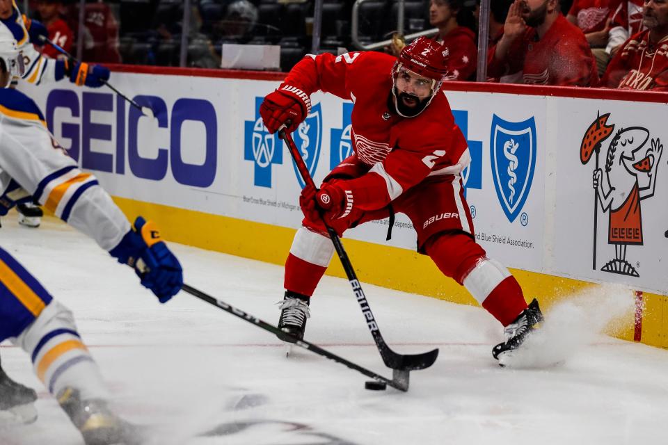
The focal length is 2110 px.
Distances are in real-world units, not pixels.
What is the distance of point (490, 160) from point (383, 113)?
190 cm

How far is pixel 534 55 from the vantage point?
9031 millimetres

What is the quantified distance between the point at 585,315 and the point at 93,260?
3450mm

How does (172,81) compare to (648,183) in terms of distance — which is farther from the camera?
(172,81)

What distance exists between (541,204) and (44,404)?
3.24 m

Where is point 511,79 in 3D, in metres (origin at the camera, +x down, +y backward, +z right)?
(-0.62, -9.09, 0.77)

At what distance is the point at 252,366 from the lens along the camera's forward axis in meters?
6.91

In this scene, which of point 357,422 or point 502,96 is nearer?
point 357,422

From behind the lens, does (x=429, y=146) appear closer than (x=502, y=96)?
Yes

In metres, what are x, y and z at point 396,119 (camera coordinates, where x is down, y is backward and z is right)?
(-0.35, -7.14, 0.21)

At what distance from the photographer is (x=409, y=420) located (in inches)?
229

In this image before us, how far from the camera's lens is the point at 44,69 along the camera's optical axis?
12.6 meters

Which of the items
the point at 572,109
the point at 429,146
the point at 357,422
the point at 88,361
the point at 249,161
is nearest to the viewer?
the point at 88,361

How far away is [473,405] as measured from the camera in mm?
6180

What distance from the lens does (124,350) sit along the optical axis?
723 cm

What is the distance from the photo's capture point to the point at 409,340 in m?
7.90

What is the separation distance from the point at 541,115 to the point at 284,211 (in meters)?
2.57

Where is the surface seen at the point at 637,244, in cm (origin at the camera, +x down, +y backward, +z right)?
(8, -780, 112)

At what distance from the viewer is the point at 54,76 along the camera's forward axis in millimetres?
12695

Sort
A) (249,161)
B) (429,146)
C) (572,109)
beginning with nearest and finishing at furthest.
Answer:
(429,146), (572,109), (249,161)

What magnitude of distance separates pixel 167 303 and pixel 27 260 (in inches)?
76.1

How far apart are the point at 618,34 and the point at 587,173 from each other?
1092 millimetres

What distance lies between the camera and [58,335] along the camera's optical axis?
4.66 m
